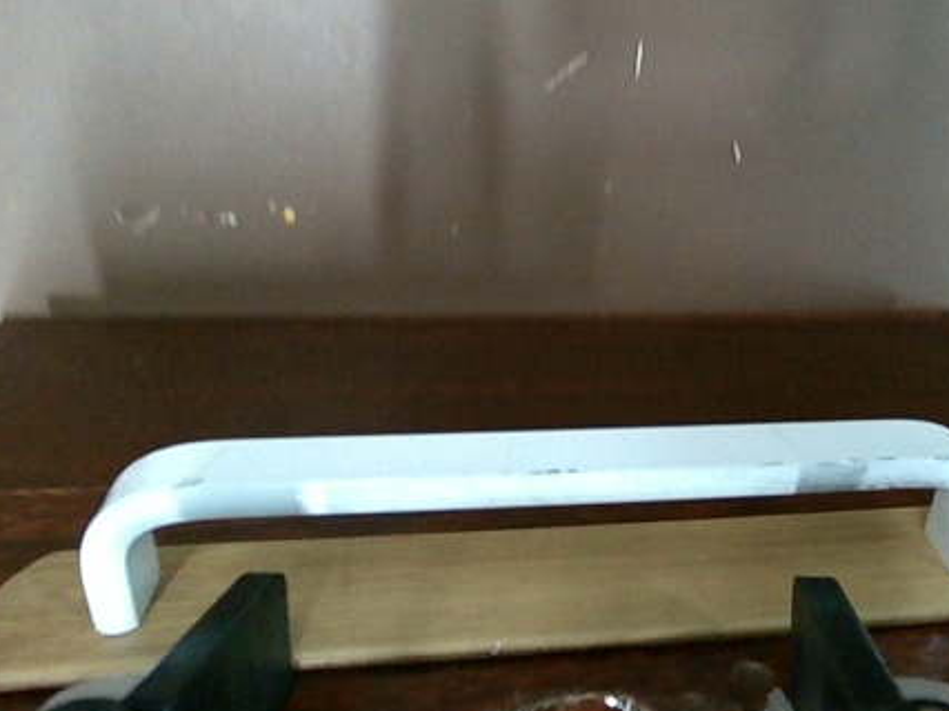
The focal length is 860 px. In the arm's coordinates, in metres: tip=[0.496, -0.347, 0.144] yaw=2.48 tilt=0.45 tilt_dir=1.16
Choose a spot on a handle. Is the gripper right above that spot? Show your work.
Handle: pixel (598, 465)
Where the gripper would land: (539, 599)
Error right in the image ~ 0.012 m
Error up in the image ~ 0.028 m
Image right, in the arm's axes = (cos(yaw), sin(yaw)) = (cos(2.48), sin(2.48)) = (-0.789, 0.614)
Image up, in the arm's axes = (-sin(yaw), cos(yaw)) = (-0.614, -0.789)
Move = error right * image right + error up * image up = 0.012 * (-0.789, 0.614) + 0.028 * (-0.614, -0.789) = (-0.027, -0.015) m
Target = tip + move = (0.496, -0.347) + (-0.027, -0.015) = (0.469, -0.362) m
Distance to move = sqrt((-0.027)**2 + (-0.015)**2) = 0.031 m
Lined up (within 0.02 m)? 0.031 >= 0.02, so no
